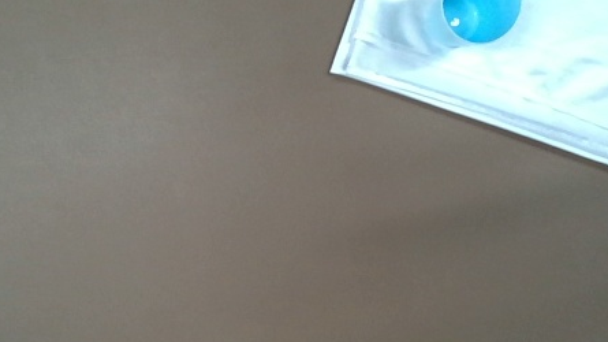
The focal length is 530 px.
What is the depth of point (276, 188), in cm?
60.4
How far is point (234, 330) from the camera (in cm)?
62.7
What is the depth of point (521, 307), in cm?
61.7
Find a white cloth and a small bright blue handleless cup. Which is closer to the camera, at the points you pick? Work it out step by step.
White cloth: pixel (597, 73), depth ≈ 57.8 cm
Small bright blue handleless cup: pixel (481, 3), depth ≈ 51.9 cm
Depths: 51.9 < 57.8
Closer to the camera: small bright blue handleless cup
